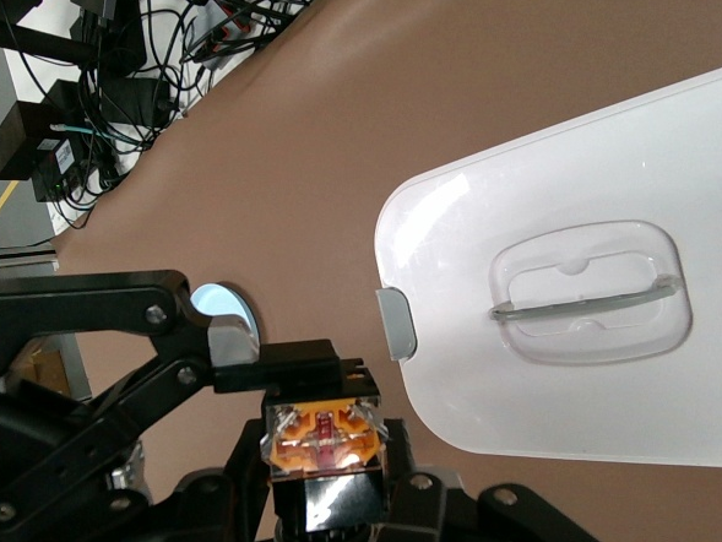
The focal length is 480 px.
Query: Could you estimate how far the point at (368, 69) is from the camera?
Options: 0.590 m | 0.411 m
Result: 0.590 m
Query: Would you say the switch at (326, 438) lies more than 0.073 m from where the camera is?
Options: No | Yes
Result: Yes
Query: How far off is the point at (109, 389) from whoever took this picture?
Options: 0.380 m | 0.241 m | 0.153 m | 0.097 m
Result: 0.153 m
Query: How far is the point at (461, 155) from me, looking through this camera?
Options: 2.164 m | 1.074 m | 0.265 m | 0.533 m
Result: 0.533 m
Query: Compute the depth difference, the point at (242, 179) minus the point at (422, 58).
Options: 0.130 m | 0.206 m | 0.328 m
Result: 0.206 m
